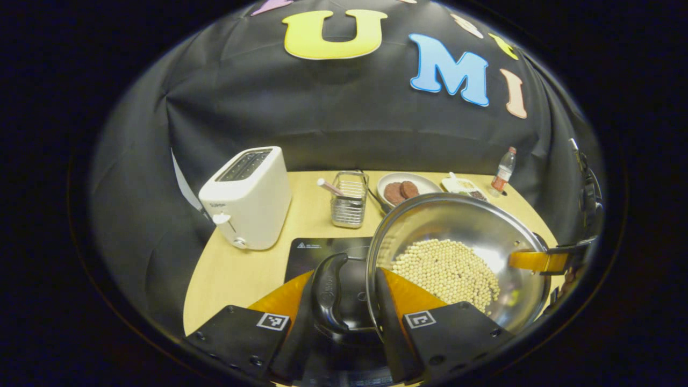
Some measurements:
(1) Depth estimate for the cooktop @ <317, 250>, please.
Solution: 251 millimeters
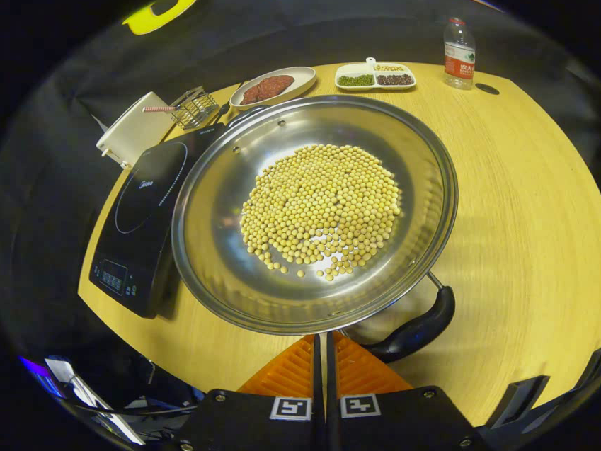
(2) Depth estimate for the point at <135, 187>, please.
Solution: 353 millimeters
